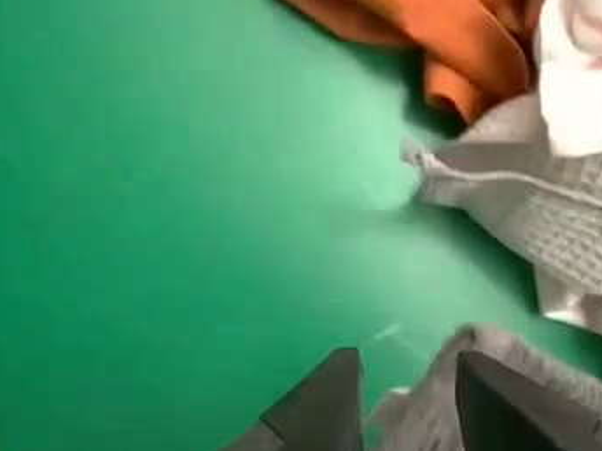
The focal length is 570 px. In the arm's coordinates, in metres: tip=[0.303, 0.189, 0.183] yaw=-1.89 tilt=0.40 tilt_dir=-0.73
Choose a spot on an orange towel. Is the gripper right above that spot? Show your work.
Orange towel: pixel (452, 4)
Going straight down, the gripper lands at: (328, 311)
Offset right in the picture ≈ 0.052 m
Offset up in the picture ≈ 0.140 m
Picture right, in the arm's axes = (cos(yaw), sin(yaw)) = (cos(-1.89), sin(-1.89)) = (-0.314, -0.949)
Picture up, in the arm's axes = (-sin(yaw), cos(yaw)) = (0.949, -0.314)
Move = offset right × picture right + offset up × picture up = 0.052 × (-0.314, -0.949) + 0.140 × (0.949, -0.314) = (0.117, -0.093) m
New position = tip + move = (0.303, 0.189) + (0.117, -0.093) = (0.420, 0.096) m
Length of the move = √(0.117² + (-0.093)²) = 0.149 m
Lined up (within 0.02 m)? 0.149 ≥ 0.02, so no
